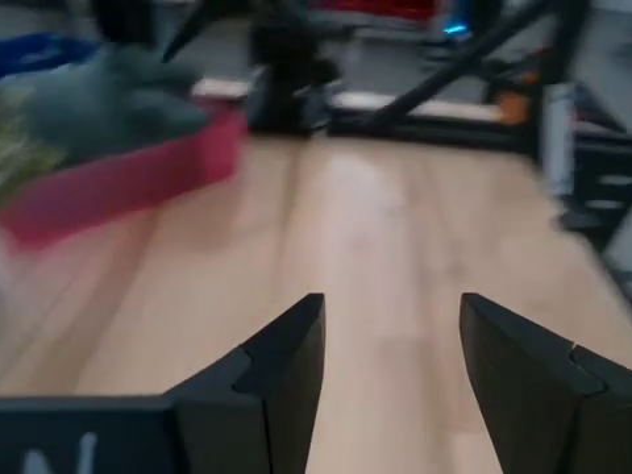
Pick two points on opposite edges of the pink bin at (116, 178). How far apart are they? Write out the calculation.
Actual size ≈ 25.9 cm
Opposite edges: (7, 241), (245, 122)
Size in the image = sqrt((245 - 7)^2 + (241 - 122)^2) = 266 px
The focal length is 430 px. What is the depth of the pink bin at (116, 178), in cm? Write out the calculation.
Distance = focal length * actual size / size in the image = 430 * 25.9 / 266 = 41.9 cm
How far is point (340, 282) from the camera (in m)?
0.383
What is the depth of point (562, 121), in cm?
56.4
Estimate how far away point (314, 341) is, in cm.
8.7
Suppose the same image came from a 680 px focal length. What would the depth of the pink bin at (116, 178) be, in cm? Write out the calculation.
Distance = focal length * actual size / size in the image = 680 * 25.9 / 266 = 66.2 cm
